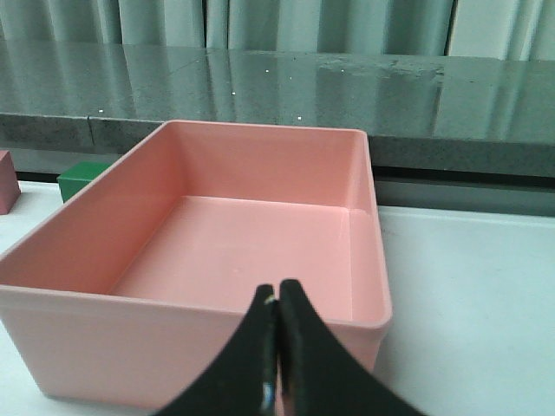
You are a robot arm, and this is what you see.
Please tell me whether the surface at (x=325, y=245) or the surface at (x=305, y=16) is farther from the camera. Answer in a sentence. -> For the surface at (x=325, y=245) versus the surface at (x=305, y=16), the deeper object is the surface at (x=305, y=16).
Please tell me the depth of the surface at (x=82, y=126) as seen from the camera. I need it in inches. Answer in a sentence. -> From where the picture was taken, the surface at (x=82, y=126) is about 21.7 inches away.
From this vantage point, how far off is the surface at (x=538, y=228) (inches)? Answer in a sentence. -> The distance between the lens and the surface at (x=538, y=228) is 20.0 inches.
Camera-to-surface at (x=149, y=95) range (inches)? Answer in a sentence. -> Along the camera's viewing axis, the surface at (x=149, y=95) is 25.5 inches out.
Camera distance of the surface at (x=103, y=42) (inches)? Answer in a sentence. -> The scene depth at the surface at (x=103, y=42) is 45.1 inches.
